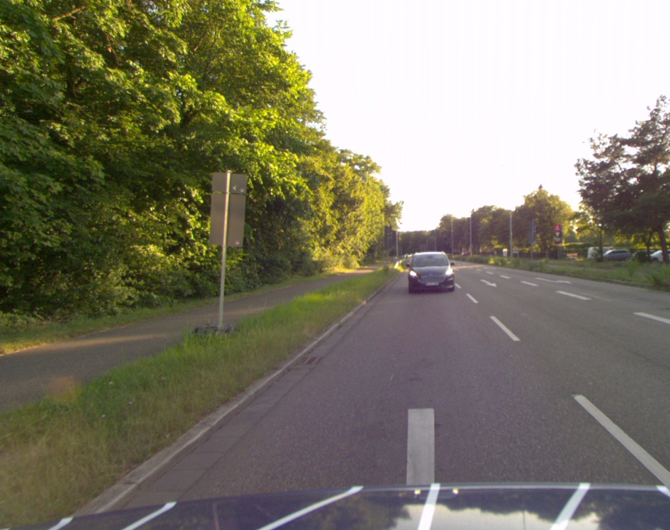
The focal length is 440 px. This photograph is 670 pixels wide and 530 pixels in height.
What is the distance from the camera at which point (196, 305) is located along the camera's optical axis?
15.2m

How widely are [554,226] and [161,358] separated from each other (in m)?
76.6

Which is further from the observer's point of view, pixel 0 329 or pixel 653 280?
pixel 653 280

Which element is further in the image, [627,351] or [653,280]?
[653,280]

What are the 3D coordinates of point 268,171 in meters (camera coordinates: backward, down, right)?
(-15.55, -3.11, -2.01)

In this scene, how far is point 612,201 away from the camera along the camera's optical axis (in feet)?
113

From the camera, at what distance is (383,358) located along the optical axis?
730cm

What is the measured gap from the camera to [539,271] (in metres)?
28.3

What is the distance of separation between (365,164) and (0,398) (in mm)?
62118

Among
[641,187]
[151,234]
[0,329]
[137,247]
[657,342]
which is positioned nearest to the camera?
[657,342]

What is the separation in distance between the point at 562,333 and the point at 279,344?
528 centimetres

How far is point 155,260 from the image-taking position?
45.2ft

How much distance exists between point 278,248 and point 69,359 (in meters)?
17.1

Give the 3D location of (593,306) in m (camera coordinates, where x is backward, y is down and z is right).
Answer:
(-11.30, 1.19, 7.36)

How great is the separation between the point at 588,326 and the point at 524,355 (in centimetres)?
305

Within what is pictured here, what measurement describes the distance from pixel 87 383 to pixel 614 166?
41175 millimetres

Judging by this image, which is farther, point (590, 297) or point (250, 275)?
point (250, 275)

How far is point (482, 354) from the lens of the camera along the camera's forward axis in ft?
22.7

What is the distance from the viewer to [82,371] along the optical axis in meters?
7.37

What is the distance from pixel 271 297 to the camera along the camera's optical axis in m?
17.6

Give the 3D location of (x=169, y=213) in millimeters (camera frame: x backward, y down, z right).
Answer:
(-13688, -1444, -4373)

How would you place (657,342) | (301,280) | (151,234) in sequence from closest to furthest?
1. (657,342)
2. (151,234)
3. (301,280)

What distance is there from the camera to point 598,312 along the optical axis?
10128mm
